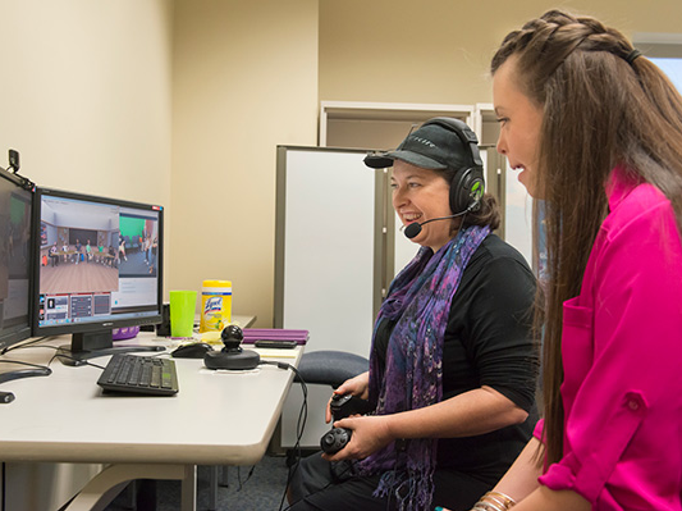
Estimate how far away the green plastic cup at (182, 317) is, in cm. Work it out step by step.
Edges: (182, 290), (182, 338)
Real size: about 16.8 cm
Size in pixels = 338 - 290 = 48 px
Focal length: about 570 px
Distance = focal length * real size / size in pixels = 570 * 16.8 / 48 = 199.5 cm
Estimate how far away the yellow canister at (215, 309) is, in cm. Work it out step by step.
Edges: (217, 280), (215, 331)
Real size: about 18.3 cm
Size in pixels = sqrt((217 - 215)^2 + (331 - 280)^2) = 51 px
Distance = focal length * real size / size in pixels = 570 * 18.3 / 51 = 204.5 cm
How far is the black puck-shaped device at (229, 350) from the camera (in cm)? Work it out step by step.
Edges: (204, 357), (260, 358)
Real size: about 13.8 cm
Size in pixels = sqrt((260 - 204)^2 + (358 - 357)^2) = 56 px
Distance = focal length * real size / size in pixels = 570 * 13.8 / 56 = 140.5 cm
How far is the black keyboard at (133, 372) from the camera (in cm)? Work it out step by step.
Edges: (98, 378), (178, 384)
Real size: about 15.9 cm
Size in pixels = sqrt((178 - 98)^2 + (384 - 378)^2) = 80 px
Distance = focal length * real size / size in pixels = 570 * 15.9 / 80 = 113.3 cm
